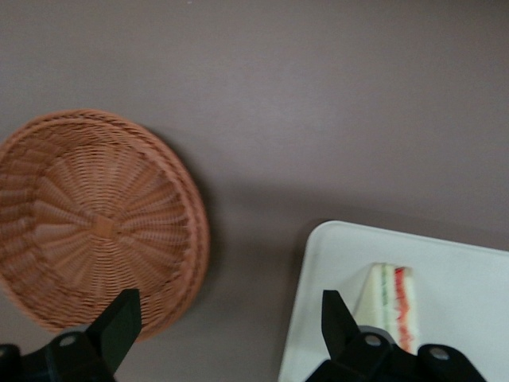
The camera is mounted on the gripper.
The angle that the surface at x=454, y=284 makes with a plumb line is 90 deg.
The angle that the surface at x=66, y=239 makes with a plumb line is 89 deg.
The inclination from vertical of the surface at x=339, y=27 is 90 deg.
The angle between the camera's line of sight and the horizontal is 80 deg.
